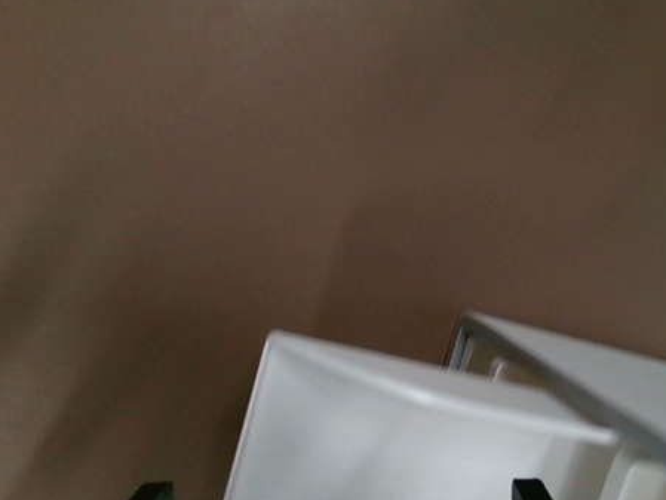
The distance between the lens and the white tray located at (393, 472) is 306 millimeters.
The spot at pixel (156, 21) sits 396 millimeters from the camera.
The z-distance from the camera to the spot at pixel (140, 319) is 423 millimeters.
A straight line from the spot at pixel (140, 319) to the spot at pixel (156, 21) would be 204 millimeters long.
In this image, the depth of the spot at pixel (6, 235) is roughly 403 millimeters.
In this image, the depth of the spot at pixel (475, 175) is roughly 439 millimeters.
